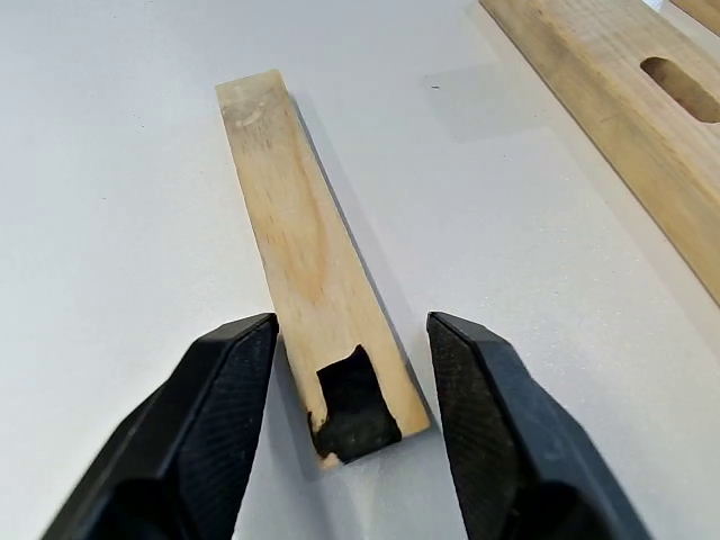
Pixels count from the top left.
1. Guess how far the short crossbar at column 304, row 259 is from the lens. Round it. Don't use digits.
ten centimetres
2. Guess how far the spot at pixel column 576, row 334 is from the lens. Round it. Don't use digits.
ten centimetres
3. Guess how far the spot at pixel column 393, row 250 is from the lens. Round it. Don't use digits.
eleven centimetres
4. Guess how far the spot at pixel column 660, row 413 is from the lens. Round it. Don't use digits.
nine centimetres
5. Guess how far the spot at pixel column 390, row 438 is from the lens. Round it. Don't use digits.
eight centimetres
